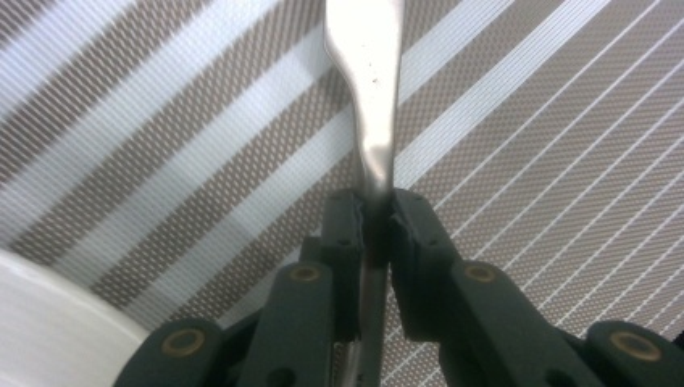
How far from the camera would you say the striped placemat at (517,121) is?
Roughly 126mm.

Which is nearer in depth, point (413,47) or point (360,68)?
Point (360,68), I think.

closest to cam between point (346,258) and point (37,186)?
Point (346,258) is closest.

